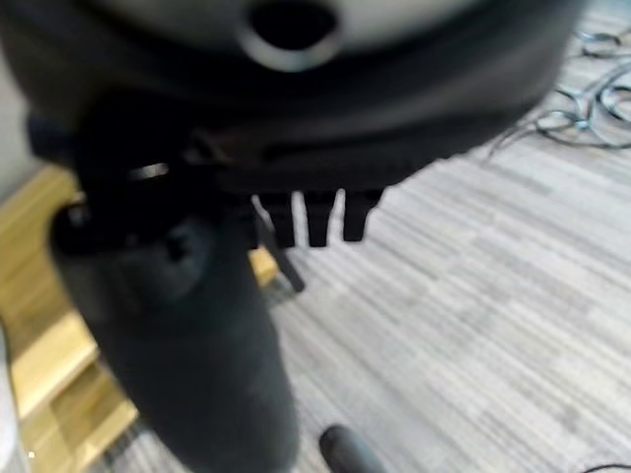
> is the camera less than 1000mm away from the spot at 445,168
Yes
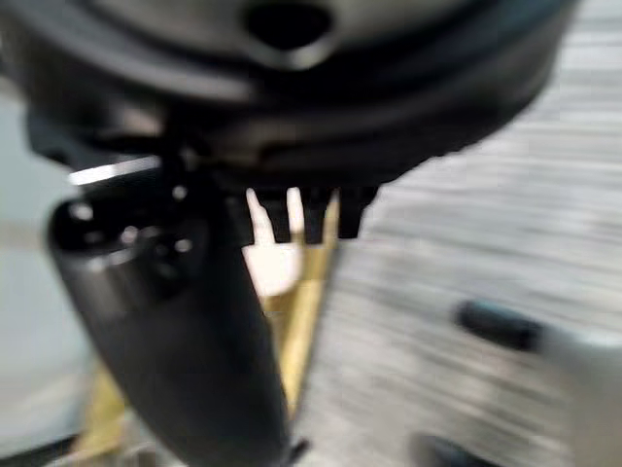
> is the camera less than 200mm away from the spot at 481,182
No
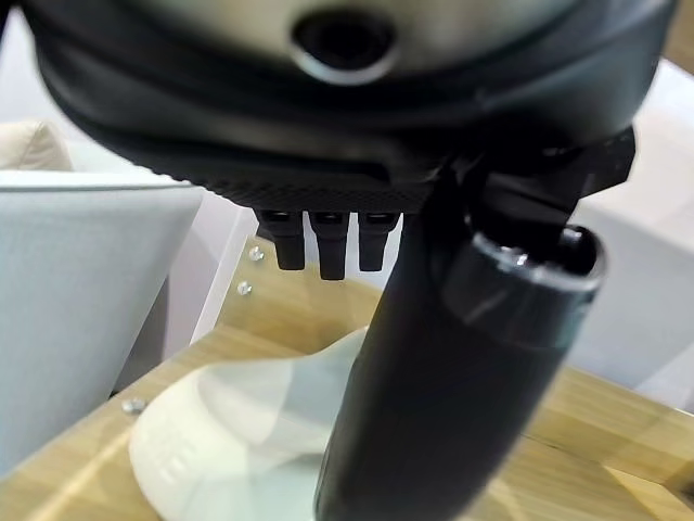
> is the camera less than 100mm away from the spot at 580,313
Yes
